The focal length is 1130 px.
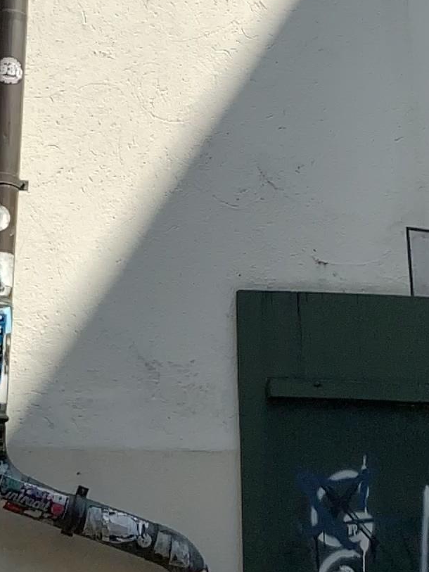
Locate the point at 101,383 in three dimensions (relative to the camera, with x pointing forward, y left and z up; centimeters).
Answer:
(344, 34, -29)

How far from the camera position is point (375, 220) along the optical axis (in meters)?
3.84

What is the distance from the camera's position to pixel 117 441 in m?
3.40

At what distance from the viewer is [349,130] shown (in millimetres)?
3905

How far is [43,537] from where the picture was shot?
3242 mm

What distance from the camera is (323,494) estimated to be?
3501mm

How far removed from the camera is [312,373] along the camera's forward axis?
3607 millimetres

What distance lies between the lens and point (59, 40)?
12.1 feet

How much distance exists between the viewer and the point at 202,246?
3.66 m

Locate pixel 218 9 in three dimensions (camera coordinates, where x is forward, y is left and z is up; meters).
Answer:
(3.90, -0.01, 0.97)

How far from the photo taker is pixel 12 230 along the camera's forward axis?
3.46 m
